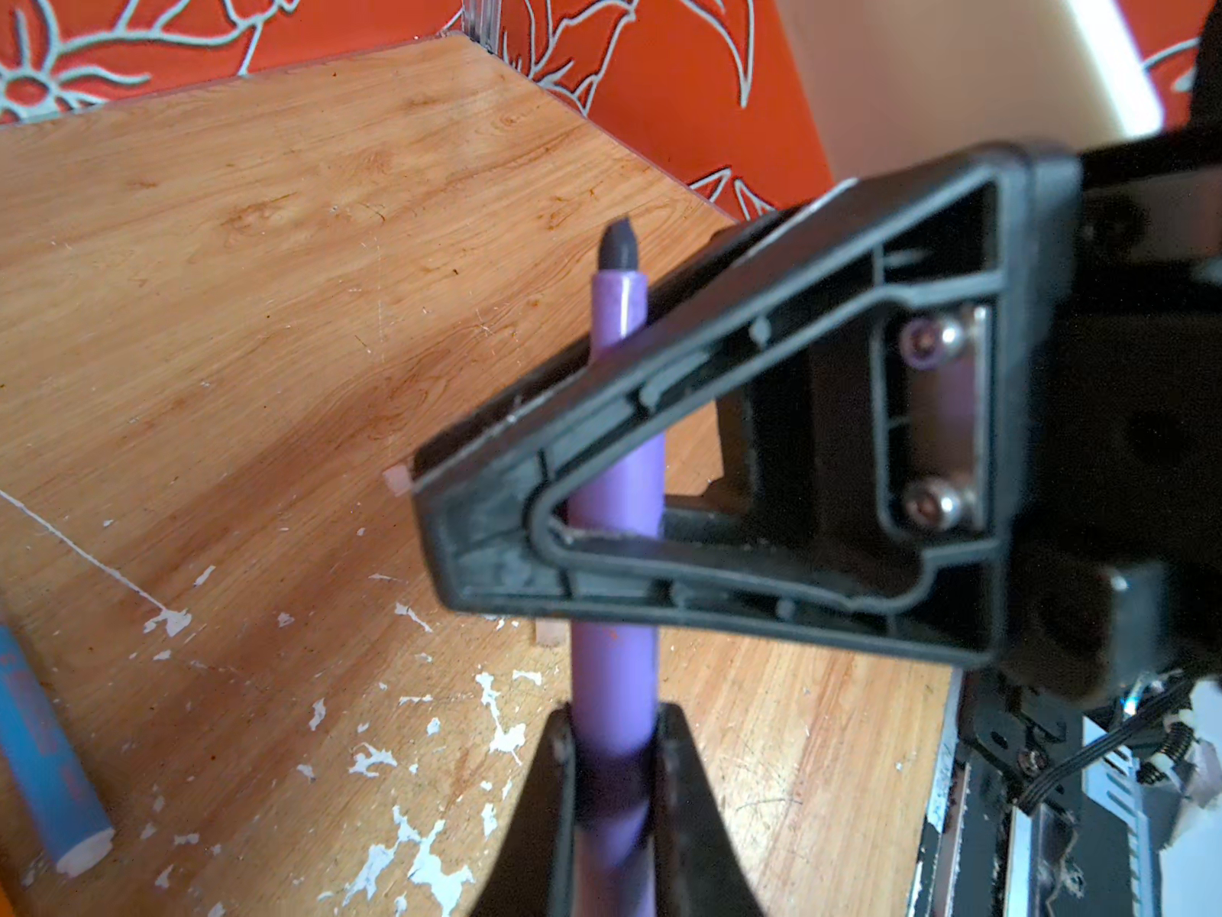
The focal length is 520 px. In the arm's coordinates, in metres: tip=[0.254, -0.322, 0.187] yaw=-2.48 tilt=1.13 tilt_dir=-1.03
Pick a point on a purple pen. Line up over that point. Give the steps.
Purple pen: pixel (610, 509)
Where the gripper would land: (602, 738)
Error right in the picture ≈ -0.008 m
Error up in the picture ≈ 0.023 m
Picture right, in the arm's axes = (cos(yaw), sin(yaw)) = (cos(-2.48), sin(-2.48)) = (-0.789, -0.614)
Picture up, in the arm's axes = (-sin(yaw), cos(yaw)) = (0.614, -0.789)
Move = error right × picture right + error up × picture up = -0.008 × (-0.789, -0.614) + 0.023 × (0.614, -0.789) = (0.020, -0.013) m
Goal = tip + move = (0.254, -0.322) + (0.020, -0.013) = (0.274, -0.335) m
Length of the move = √(0.020² + (-0.013)²) = 0.024 m
Lined up to begin with (within 0.02 m)? 0.024 ≥ 0.02, so no
